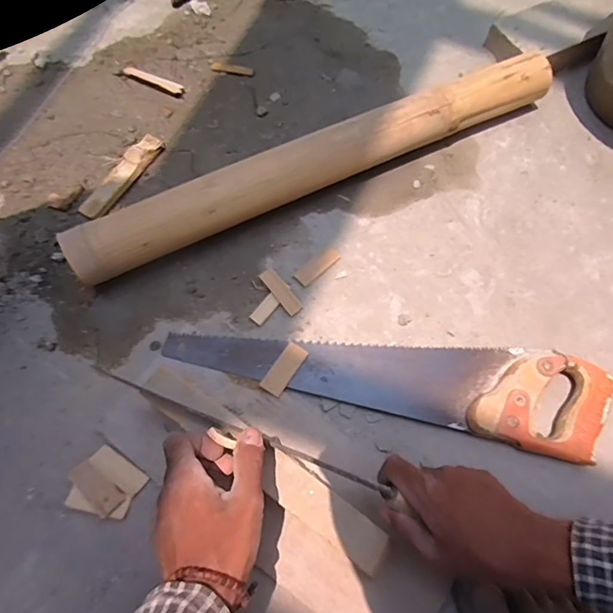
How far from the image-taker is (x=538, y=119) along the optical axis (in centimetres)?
68.0

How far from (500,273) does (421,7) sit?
1.601 feet

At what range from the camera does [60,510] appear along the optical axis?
0.47m

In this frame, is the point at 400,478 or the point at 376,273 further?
the point at 376,273

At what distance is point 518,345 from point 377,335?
0.555ft

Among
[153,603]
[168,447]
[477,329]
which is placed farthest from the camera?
[477,329]

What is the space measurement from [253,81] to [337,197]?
0.775ft

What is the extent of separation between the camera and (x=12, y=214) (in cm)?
60.4

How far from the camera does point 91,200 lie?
607 millimetres

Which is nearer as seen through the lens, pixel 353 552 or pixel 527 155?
pixel 353 552

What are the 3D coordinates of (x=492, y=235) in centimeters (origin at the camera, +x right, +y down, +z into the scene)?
(24.5, -9.3, 61.6)

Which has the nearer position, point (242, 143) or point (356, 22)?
point (242, 143)

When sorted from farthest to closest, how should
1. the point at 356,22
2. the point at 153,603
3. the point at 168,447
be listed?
the point at 356,22, the point at 168,447, the point at 153,603

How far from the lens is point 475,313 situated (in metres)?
0.57

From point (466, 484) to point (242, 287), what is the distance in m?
0.33

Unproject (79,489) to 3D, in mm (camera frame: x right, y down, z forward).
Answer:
(-230, 185, 473)

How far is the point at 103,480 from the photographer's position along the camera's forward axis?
478 mm

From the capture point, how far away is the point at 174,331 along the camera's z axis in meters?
0.55

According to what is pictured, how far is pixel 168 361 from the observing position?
0.52m

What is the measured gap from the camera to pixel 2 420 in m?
0.51

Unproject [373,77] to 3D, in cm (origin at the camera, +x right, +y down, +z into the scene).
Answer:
(10.1, -34.5, 70.5)

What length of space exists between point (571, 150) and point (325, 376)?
48.5 cm

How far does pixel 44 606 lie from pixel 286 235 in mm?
466
